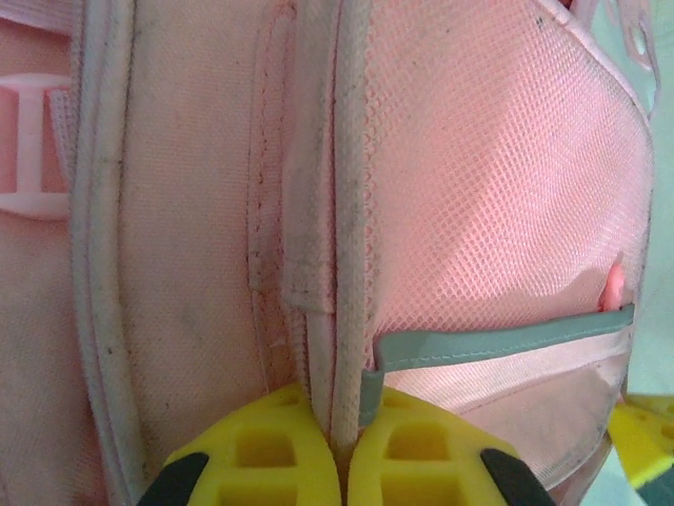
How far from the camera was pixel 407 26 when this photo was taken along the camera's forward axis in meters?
0.08

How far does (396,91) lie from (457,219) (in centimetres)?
3.3

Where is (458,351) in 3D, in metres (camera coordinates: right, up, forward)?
(0.029, -0.024, 0.099)

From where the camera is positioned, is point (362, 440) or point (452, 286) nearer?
point (362, 440)

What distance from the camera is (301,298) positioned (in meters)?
0.07

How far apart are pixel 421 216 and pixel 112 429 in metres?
0.08

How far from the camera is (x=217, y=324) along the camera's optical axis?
0.09 meters

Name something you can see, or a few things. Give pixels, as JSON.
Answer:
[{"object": "mesh pocket", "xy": [495, 190]}]

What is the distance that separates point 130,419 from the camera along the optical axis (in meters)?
0.08

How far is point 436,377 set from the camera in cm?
10.1

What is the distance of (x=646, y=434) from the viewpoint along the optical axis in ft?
0.68

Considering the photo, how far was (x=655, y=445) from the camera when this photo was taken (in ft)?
0.66

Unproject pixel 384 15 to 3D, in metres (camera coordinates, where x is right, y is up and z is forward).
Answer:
(0.008, 0.042, 0.074)

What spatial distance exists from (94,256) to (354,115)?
0.181ft

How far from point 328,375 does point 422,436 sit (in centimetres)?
1.9

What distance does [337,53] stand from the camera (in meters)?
0.07
